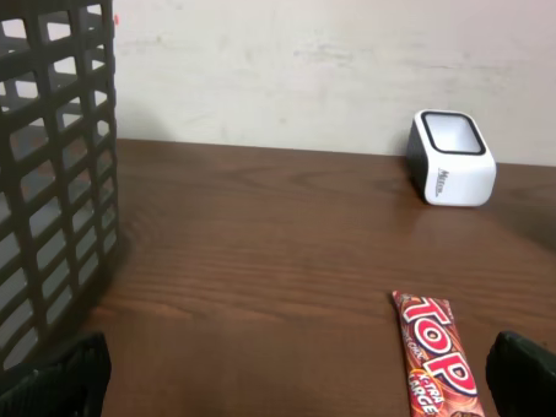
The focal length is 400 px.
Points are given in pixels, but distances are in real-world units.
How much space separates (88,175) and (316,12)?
0.39 meters

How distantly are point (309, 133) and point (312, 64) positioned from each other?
101 millimetres

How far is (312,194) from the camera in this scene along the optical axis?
504 millimetres

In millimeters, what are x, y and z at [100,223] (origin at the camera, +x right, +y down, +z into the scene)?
(-130, 11, 296)

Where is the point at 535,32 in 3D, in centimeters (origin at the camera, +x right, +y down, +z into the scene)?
(35.2, -24.1, 52.4)

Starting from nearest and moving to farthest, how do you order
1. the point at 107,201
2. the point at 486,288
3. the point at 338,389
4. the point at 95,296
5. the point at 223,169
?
the point at 338,389, the point at 107,201, the point at 95,296, the point at 486,288, the point at 223,169

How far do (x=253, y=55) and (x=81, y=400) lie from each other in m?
0.53

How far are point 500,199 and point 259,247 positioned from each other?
0.34 metres

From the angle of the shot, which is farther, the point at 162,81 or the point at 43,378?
the point at 162,81

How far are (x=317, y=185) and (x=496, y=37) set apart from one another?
12.64 inches

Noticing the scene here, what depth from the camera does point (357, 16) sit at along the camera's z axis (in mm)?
523

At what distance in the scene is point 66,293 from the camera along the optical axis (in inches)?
10.60

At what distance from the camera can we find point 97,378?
3.78 inches

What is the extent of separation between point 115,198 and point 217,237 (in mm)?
122

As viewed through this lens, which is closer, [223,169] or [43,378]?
[43,378]

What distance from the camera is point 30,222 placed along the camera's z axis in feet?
0.70

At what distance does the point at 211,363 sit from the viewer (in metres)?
0.28

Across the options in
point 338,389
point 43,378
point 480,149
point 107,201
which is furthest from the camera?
point 480,149

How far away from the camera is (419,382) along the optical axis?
0.869ft

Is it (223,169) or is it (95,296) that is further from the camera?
(223,169)

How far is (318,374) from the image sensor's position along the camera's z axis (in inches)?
11.09

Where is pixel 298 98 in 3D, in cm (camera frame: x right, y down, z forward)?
(3.1, -16.1, 58.3)

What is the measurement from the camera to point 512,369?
8.4cm
